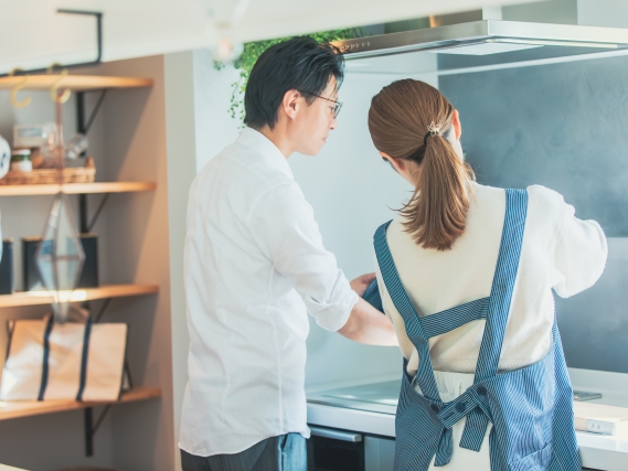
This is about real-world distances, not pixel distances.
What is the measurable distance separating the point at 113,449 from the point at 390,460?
1.23 m

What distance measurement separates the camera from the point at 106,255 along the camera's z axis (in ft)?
9.16

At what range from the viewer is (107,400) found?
8.10 feet

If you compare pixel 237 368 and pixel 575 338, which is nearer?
pixel 237 368

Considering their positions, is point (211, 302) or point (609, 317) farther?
point (609, 317)

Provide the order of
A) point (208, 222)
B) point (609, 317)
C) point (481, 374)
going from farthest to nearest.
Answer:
point (609, 317) → point (208, 222) → point (481, 374)

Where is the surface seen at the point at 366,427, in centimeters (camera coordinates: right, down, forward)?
(11, 41, 190)

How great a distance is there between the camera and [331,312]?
63.5 inches

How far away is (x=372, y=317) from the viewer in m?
1.69

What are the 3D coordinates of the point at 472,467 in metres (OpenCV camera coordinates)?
(0.25, 0.36, 1.39)

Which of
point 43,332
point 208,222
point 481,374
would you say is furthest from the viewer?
point 43,332

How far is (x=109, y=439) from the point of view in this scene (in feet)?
9.21

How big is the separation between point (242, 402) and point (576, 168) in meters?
1.03

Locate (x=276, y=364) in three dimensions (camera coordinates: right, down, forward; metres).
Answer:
(-0.07, 0.24, 1.63)

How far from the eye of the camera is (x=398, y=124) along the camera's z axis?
1.46 metres

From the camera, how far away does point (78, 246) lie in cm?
102

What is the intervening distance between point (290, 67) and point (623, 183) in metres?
0.88

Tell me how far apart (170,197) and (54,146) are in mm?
352

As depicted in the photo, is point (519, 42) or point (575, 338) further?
point (575, 338)

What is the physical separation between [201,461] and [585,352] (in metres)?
0.99

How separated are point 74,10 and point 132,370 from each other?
6.80ft

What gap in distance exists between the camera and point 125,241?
269 centimetres

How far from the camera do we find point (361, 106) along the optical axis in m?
2.37
